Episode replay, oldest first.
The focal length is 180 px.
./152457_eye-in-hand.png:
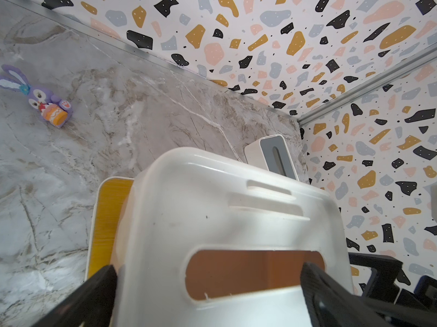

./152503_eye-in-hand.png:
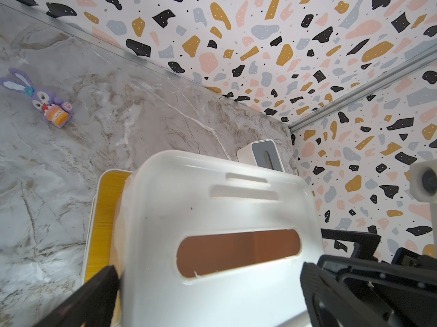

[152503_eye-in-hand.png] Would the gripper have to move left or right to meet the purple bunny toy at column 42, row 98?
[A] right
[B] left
[B] left
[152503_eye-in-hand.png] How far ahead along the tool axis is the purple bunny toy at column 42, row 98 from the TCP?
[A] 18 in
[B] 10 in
[B] 10 in
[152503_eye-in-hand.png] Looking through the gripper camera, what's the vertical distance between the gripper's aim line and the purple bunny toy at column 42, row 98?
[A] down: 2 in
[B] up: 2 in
[B] up: 2 in
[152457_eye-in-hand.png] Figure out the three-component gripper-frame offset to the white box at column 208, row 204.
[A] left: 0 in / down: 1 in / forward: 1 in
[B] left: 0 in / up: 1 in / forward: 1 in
[B] left: 0 in / up: 1 in / forward: 1 in
